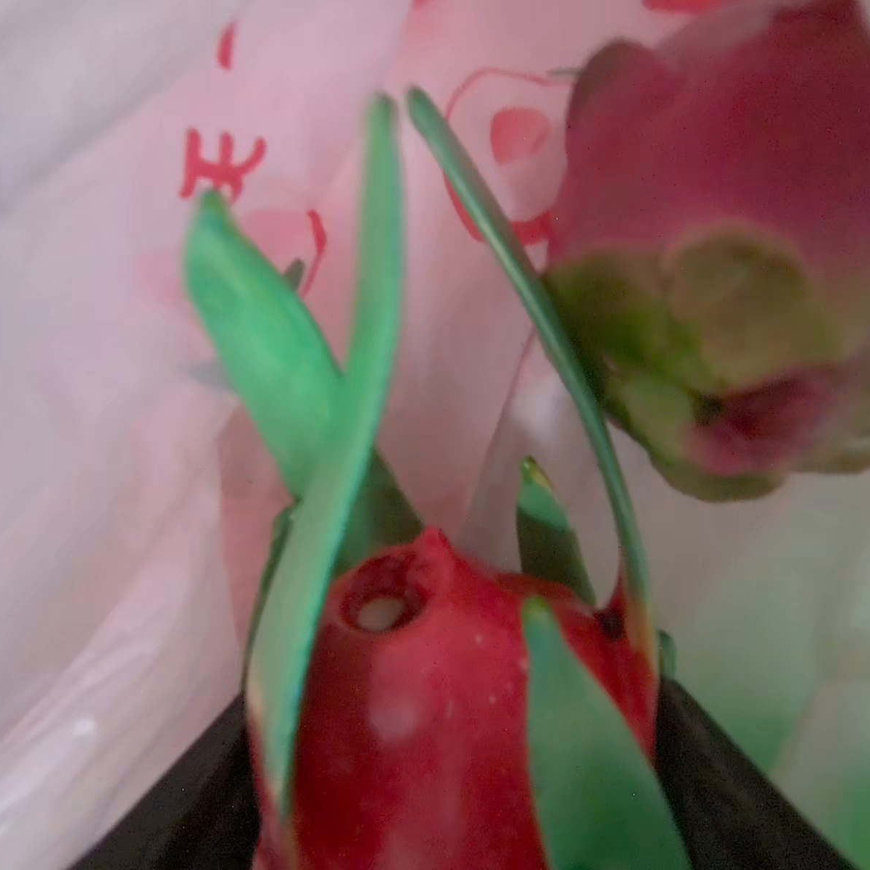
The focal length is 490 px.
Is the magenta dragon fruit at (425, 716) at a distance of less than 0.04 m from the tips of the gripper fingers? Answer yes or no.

Yes.

